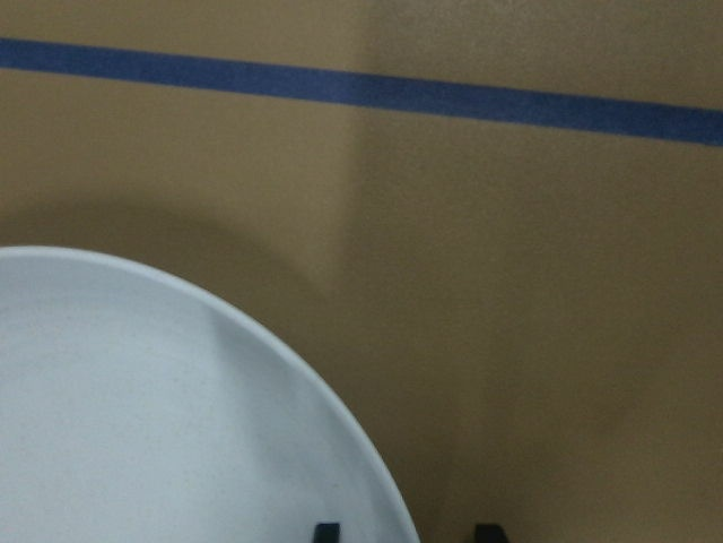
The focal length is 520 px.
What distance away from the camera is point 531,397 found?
6.28 inches

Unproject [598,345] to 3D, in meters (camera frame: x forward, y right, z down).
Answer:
(0.156, 0.070, 0.023)

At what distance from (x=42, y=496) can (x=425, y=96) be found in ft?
0.587

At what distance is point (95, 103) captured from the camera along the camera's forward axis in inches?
6.68

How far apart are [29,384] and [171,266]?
0.060 m

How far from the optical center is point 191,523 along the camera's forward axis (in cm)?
16.7

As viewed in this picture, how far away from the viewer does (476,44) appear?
155mm

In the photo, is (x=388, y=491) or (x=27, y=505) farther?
(x=27, y=505)

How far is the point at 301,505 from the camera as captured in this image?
0.161 m

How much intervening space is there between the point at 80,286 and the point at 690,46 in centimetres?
19.1

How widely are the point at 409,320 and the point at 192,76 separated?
10.3cm

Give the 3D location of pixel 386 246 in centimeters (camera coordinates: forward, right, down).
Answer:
(16.2, 0.7, -0.7)

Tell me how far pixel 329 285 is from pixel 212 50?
8.3cm

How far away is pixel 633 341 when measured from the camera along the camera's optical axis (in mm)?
155

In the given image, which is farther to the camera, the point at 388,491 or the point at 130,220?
the point at 130,220

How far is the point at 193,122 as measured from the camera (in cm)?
16.6

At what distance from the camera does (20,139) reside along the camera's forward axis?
0.174m

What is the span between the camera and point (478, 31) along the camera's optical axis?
15.5 cm

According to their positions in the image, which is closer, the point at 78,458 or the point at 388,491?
the point at 388,491

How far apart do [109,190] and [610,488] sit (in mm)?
184

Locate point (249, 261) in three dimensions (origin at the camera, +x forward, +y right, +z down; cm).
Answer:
(16.7, -3.6, -0.3)
